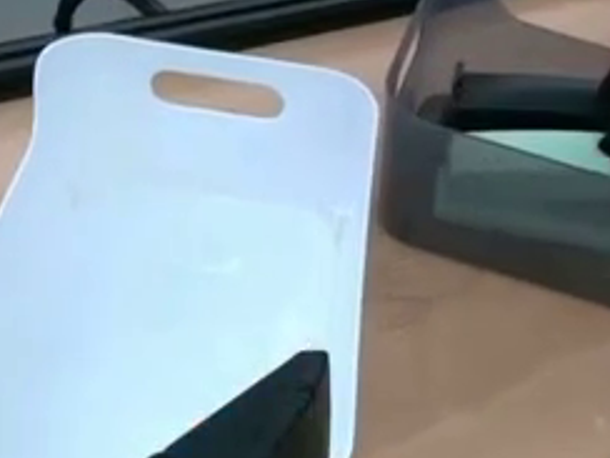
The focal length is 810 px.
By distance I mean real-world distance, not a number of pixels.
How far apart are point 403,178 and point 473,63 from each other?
11.0cm

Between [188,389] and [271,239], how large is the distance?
0.284 feet

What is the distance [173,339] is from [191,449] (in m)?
0.278

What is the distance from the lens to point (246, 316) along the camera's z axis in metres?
0.361

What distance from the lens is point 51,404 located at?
0.328 meters

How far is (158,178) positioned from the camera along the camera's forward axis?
399 millimetres

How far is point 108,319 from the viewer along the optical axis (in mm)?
355

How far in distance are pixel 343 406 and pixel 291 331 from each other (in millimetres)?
113

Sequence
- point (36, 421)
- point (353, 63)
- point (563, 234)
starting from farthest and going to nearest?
point (353, 63) > point (563, 234) > point (36, 421)

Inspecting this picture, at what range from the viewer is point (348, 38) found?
0.502 metres

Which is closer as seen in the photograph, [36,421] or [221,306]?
[36,421]

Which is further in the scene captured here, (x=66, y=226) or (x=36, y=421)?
(x=66, y=226)

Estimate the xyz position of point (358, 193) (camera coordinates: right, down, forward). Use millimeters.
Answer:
(21, -13, 310)

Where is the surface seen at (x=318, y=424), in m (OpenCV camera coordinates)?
(0.002, 0.022, 0.093)

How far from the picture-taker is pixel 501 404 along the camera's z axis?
1.124ft

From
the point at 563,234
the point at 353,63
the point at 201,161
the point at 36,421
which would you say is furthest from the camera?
the point at 353,63

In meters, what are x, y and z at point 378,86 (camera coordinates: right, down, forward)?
(0.044, -0.084, 0.476)

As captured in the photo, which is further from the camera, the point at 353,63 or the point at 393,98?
the point at 353,63

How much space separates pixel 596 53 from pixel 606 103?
0.069m

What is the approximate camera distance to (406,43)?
373mm

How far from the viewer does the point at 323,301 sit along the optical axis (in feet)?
1.207

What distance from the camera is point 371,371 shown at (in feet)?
1.146

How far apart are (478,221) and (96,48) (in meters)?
0.181
